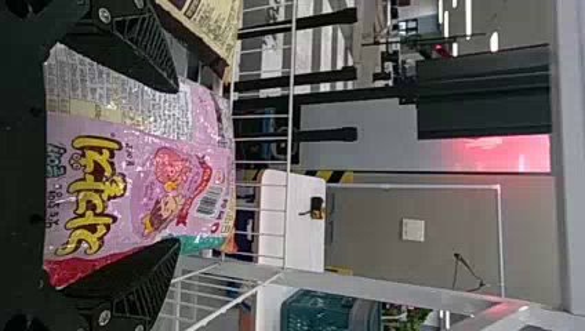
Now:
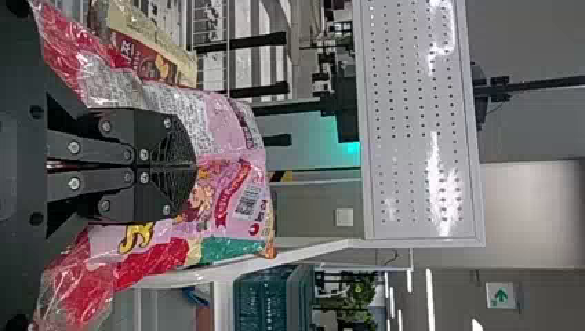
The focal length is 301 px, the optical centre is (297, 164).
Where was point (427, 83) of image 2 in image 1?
out of view
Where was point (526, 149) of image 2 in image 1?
out of view
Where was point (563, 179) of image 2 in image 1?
out of view
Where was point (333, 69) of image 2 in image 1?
[395, 69]
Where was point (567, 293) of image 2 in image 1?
out of view
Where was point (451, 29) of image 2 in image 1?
out of view
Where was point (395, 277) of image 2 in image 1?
hidden
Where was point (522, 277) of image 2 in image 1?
out of view
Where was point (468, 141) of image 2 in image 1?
out of view
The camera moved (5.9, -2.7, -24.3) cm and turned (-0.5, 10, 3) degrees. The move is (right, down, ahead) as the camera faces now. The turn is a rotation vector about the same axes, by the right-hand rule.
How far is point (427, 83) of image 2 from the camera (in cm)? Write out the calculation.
Same point in image 1: out of view, so can't triangulate
Depth ≈ 53.0 cm
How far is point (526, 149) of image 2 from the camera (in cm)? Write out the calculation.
Same point in image 1: out of view, so can't triangulate
Depth ≈ 239.1 cm
